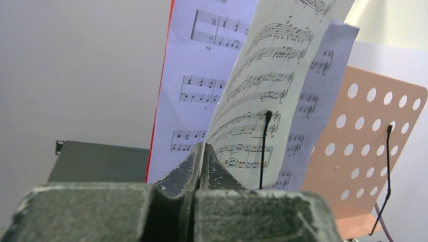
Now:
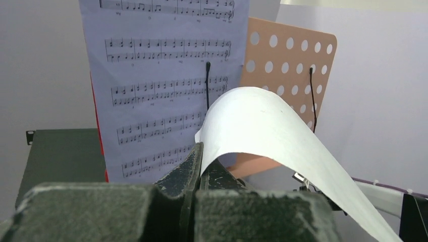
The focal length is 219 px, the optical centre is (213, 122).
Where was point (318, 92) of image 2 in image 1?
[392, 154]
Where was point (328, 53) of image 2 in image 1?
[414, 109]
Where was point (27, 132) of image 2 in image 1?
[57, 142]
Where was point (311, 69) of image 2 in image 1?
[390, 126]
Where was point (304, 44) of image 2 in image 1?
[388, 97]
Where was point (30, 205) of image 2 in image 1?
on the gripper
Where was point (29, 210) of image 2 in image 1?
on the gripper
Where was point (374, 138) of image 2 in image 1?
out of view
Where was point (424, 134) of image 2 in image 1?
out of view
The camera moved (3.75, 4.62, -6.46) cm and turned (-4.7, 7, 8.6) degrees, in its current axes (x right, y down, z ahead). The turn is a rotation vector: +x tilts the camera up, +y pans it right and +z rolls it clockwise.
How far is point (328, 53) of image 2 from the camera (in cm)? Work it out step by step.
Same point in image 1: (414, 109)
Lens distortion: small
With the camera's turn undone = (414, 109) rotated by (4.7, -7, -8.6) degrees = (367, 67)
Parallax in x = 367 - 328 = 39 px
Pixels from centre = 367 - 213 = 154 px
Depth = (focal length * move right - pixels from centre * move ahead) / parallax = (219 * 3.75 - 154 * (-6.46)) / 39 = (821.25 - (-994.84)) / 39 = 1816.09 / 39 = 46.6 cm
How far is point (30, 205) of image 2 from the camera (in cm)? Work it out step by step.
Same point in image 1: it moves with the camera, so can't triangulate
Depth: about 3.3 cm
